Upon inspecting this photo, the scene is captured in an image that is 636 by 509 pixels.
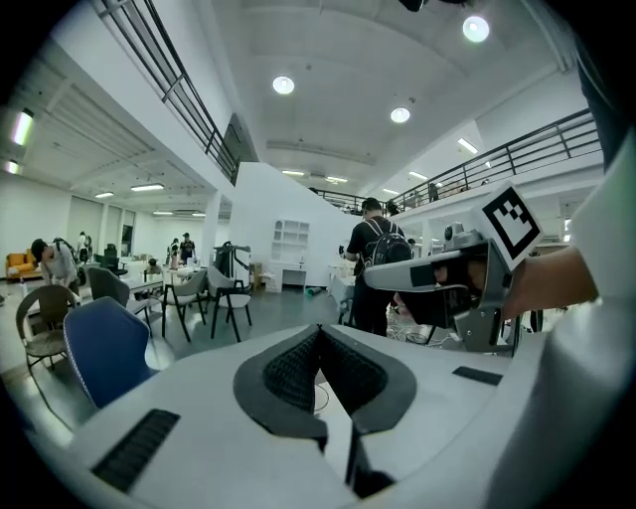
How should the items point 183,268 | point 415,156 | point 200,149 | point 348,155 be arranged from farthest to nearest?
point 348,155
point 415,156
point 183,268
point 200,149

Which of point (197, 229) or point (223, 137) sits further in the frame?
point (197, 229)

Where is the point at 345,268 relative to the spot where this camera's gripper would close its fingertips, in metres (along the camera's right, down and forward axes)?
(0.426, 0.236, 2.522)

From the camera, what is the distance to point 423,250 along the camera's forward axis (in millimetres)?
5050

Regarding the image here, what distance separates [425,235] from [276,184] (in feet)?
19.187

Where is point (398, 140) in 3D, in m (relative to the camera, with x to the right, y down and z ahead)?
(3.752, -5.398, 5.758)

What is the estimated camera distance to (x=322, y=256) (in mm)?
5231

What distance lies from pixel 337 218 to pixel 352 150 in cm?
476.4

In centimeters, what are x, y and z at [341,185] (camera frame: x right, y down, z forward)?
(153.7, -507.1, 1068.1)

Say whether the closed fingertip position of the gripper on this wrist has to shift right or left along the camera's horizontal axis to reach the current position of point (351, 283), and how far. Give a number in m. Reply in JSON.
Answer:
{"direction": "right", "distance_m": 0.409}

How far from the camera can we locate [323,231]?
5.267m

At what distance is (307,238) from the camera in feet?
16.488

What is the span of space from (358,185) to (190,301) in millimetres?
11548

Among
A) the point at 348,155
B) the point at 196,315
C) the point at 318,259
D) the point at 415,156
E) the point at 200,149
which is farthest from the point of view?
the point at 348,155

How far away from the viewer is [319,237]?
5208 millimetres

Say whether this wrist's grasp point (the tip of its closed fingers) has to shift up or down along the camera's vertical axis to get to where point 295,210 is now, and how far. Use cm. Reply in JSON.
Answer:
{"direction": "up", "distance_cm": 152.2}

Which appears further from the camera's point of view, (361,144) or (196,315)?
(361,144)

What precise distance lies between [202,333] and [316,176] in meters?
10.367

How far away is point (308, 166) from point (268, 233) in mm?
6571

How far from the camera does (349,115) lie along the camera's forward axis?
5.001m

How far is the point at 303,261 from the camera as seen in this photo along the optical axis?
16.001 ft

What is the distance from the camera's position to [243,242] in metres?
4.694

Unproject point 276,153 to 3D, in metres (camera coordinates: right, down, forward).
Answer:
(-2.661, -5.989, 7.915)

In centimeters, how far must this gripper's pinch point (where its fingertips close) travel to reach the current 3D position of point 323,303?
389.4

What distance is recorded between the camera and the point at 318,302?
384.1cm

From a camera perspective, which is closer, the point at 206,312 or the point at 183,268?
the point at 206,312

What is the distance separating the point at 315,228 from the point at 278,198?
1.661 m
